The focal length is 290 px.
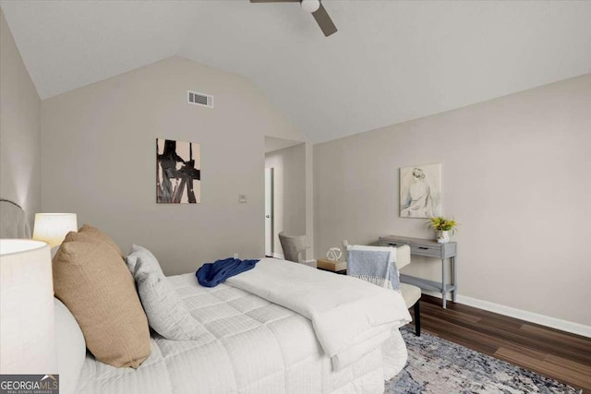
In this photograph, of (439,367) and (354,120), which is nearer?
(439,367)

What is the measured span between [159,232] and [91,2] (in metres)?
2.54

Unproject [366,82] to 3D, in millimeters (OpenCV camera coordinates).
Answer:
(927, -1503, 3850)

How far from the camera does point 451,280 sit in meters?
3.64

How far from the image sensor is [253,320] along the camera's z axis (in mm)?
1525

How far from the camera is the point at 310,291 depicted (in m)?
1.78

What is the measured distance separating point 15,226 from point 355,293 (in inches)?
81.2

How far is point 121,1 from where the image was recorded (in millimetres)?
2229

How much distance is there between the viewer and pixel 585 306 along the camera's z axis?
2.71m

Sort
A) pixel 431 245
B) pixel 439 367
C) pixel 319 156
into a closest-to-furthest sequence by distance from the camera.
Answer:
pixel 439 367, pixel 431 245, pixel 319 156

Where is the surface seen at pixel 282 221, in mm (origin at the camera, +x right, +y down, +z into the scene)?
(-281, 523, 6156)

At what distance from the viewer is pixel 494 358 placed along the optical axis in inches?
91.0

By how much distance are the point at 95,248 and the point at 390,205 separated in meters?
3.82

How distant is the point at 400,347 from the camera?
212cm

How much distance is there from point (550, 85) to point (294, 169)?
154 inches

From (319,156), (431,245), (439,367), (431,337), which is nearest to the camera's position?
(439,367)

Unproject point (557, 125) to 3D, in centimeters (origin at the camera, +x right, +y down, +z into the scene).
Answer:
(258, -70, 288)

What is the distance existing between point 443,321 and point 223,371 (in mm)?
2648

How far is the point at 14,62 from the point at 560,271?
4.84m

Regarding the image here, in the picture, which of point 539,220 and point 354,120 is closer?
point 539,220

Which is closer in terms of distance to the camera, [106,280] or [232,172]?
[106,280]

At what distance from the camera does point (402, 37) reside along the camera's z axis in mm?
3111

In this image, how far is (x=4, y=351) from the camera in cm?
49
